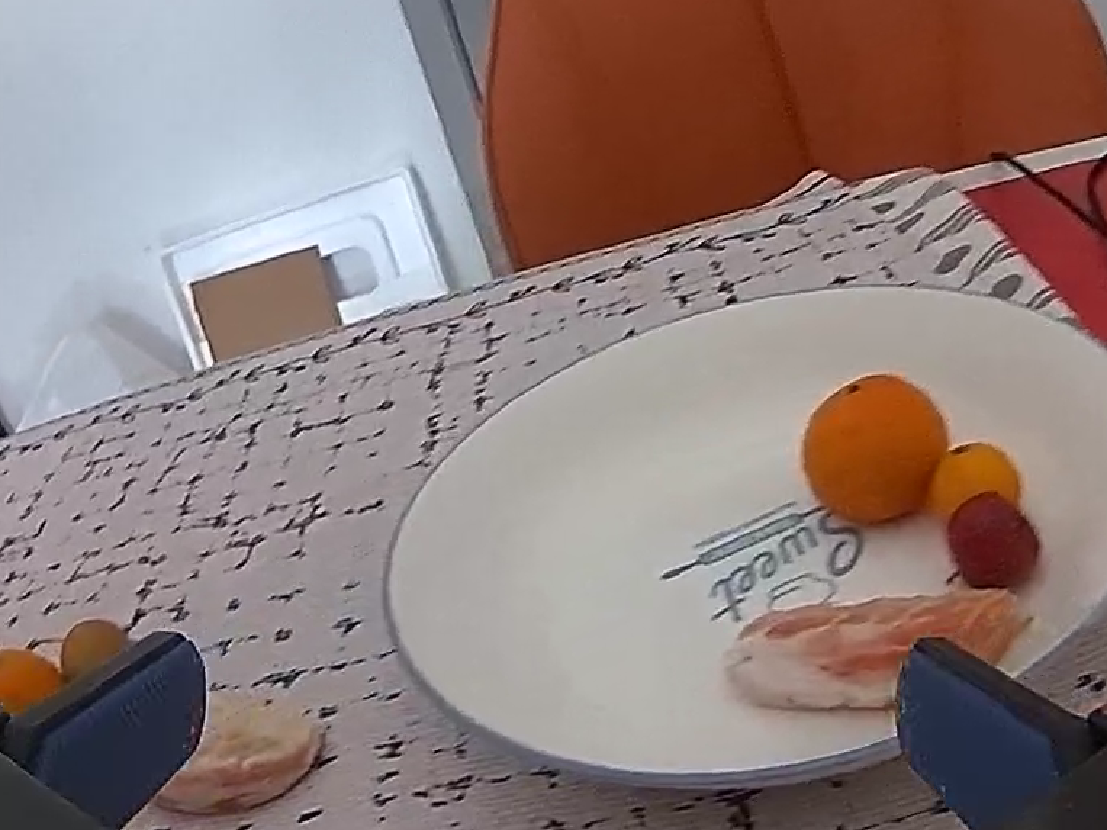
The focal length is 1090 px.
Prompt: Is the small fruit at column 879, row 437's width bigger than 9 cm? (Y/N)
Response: N

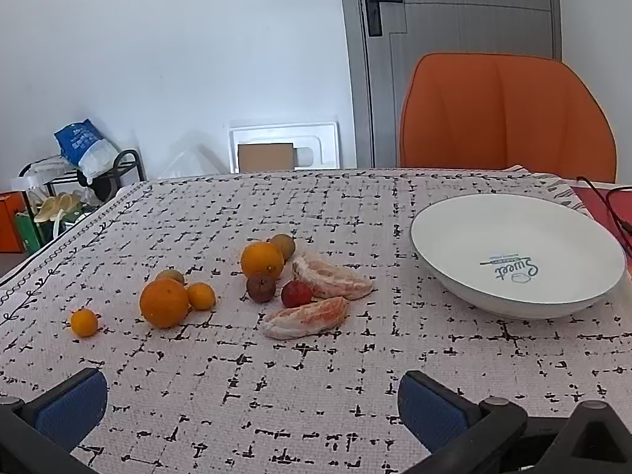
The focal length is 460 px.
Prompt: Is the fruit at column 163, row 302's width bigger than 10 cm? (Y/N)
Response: N

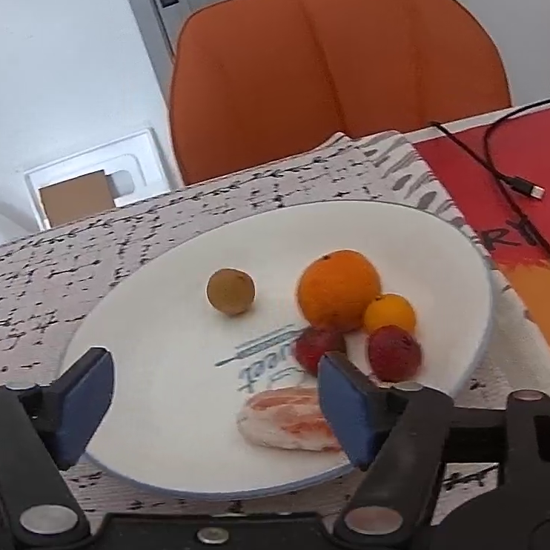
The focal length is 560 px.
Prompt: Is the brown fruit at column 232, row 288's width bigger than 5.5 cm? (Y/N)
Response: N

